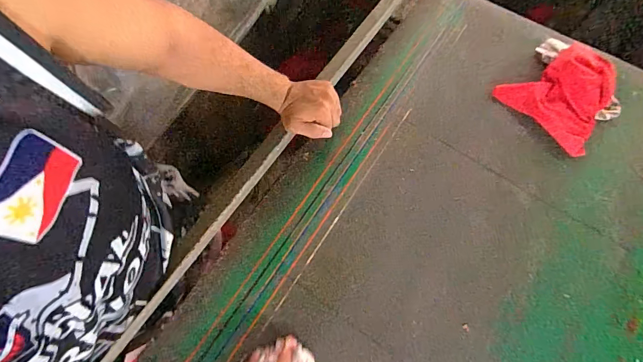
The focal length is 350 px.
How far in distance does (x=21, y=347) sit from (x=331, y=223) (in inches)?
15.75

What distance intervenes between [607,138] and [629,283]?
0.27 meters

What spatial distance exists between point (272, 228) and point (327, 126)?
19.3 centimetres

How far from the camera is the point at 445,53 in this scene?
2.360ft

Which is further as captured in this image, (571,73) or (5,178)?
(571,73)

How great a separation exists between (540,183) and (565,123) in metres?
0.13

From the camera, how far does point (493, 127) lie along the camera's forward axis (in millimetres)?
647

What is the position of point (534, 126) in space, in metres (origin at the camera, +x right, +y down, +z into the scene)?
(0.393, -0.101, 0.645)

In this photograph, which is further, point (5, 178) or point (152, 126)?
point (152, 126)

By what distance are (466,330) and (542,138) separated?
1.227 feet

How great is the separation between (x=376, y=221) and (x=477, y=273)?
0.570 ft

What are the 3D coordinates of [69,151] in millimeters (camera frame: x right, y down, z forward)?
(-163, -19, 225)

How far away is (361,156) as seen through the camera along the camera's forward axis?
2.030 feet

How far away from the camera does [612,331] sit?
20.53 inches

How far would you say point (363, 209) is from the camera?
58.7 cm

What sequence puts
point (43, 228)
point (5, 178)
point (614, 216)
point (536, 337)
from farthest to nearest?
point (614, 216) → point (536, 337) → point (43, 228) → point (5, 178)

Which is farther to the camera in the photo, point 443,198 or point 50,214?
point 443,198

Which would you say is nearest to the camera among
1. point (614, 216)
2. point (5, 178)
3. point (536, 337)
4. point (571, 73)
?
point (5, 178)

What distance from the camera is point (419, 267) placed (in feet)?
1.81

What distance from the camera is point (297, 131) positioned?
1.922 feet

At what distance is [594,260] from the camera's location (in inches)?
21.94

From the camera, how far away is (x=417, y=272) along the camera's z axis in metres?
0.55

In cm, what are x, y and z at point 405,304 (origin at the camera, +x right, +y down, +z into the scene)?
(12.7, 18.7, 52.8)
